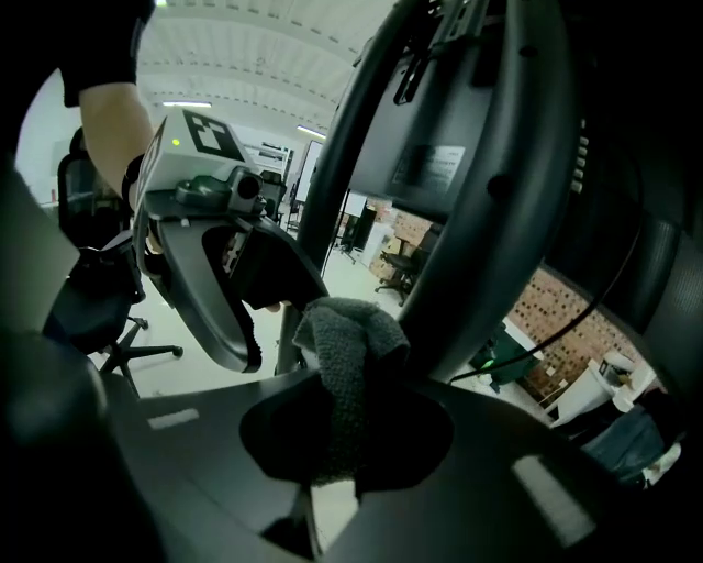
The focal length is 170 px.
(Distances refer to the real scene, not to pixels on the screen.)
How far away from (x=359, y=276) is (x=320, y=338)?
2626 mm

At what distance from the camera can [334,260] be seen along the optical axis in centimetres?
302.9

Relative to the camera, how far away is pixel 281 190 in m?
2.17

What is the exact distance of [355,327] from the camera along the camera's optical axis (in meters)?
0.10

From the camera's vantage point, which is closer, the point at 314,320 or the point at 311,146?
the point at 314,320

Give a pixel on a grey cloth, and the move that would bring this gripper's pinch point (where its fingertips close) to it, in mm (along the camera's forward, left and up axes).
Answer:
(349, 363), offset (-23, -6, 8)

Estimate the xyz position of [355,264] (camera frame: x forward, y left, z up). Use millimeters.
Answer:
(3100, -61, 303)

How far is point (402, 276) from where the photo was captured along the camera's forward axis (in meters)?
2.59

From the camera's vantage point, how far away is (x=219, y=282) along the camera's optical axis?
0.230ft

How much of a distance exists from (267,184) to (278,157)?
2.51 meters

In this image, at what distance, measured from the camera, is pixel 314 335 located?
0.10 meters

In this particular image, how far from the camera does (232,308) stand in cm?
6.8

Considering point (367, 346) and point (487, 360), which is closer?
point (367, 346)

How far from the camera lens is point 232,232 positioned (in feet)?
0.35

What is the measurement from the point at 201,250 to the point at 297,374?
3.44 inches

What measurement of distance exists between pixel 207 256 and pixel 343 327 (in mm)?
87

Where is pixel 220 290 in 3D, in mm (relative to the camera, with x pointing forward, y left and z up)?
(68, 64, -5)

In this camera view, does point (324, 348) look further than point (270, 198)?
No
